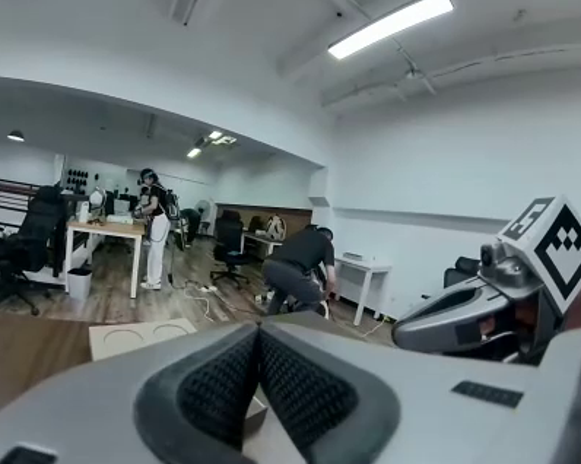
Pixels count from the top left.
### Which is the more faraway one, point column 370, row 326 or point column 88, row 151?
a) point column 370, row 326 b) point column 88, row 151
b)

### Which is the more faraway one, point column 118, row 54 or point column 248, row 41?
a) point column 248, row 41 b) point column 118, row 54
a)

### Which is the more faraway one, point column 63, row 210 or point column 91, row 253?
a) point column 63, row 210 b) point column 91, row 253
b)

